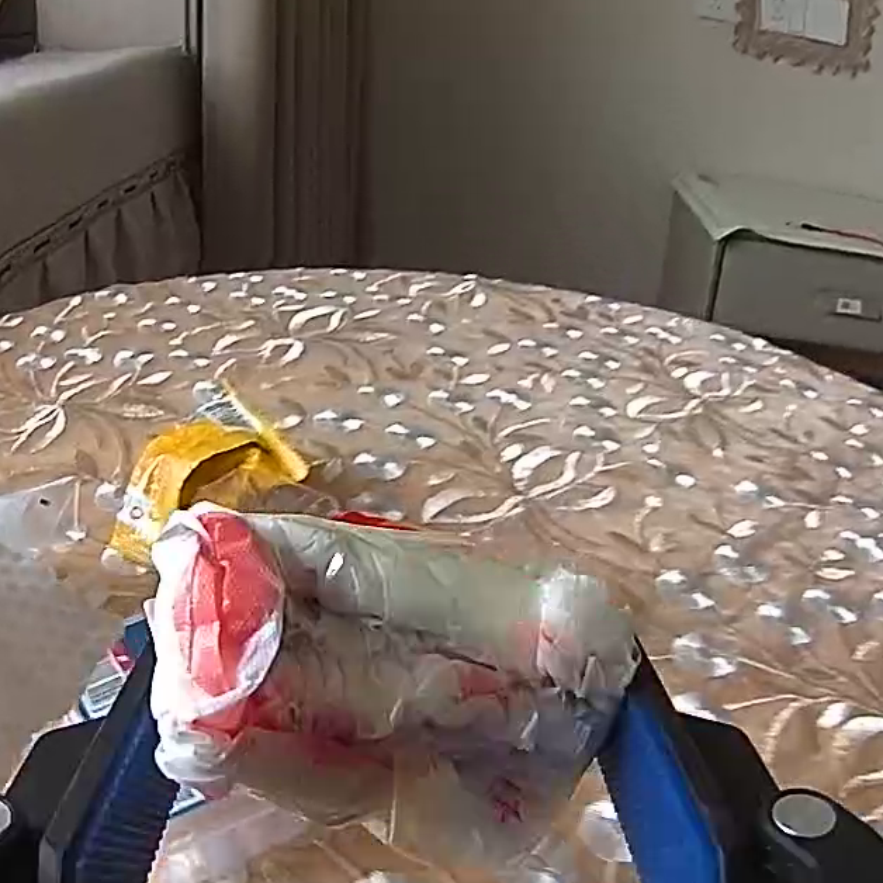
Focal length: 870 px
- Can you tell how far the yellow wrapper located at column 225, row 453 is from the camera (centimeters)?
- 33.6cm
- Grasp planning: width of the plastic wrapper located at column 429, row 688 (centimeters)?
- 3.3cm
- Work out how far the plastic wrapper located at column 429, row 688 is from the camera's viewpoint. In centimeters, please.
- 9.1cm
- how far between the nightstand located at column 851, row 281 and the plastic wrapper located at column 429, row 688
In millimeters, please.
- 1303mm
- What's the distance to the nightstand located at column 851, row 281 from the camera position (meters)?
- 1.165m
